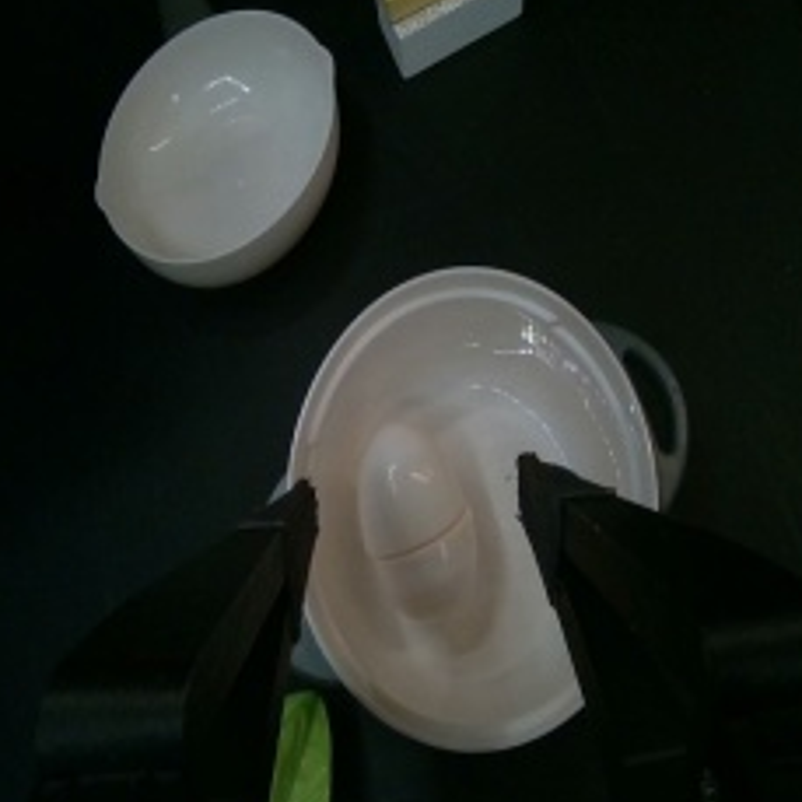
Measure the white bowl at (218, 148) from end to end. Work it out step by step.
Actual size ≈ 11.4 cm
Endpoints: (144, 65), (307, 229)
Size in pixels = sqrt((307 - 144)^2 + (229 - 65)^2) = 231 px
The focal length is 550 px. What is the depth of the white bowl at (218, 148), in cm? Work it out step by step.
Depth = focal length * actual size / size in pixels = 550 * 11.4 / 231 = 27.1 cm
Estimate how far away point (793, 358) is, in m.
0.23
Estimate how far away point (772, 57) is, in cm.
26.1
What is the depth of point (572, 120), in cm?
26.6
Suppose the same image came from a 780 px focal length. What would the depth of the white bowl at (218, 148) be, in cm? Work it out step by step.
Depth = focal length * actual size / size in pixels = 780 * 11.4 / 231 = 38.5 cm
